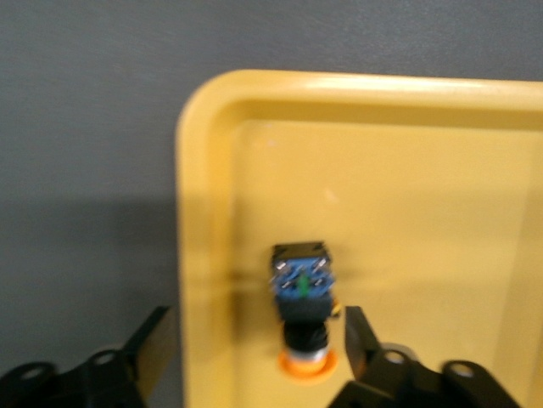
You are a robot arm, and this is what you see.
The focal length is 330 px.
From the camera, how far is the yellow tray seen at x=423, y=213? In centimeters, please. 20.6
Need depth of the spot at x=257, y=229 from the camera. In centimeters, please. 20.7
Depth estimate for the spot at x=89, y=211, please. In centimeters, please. 20.7
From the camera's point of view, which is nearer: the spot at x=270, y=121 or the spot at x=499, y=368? spot at x=270, y=121
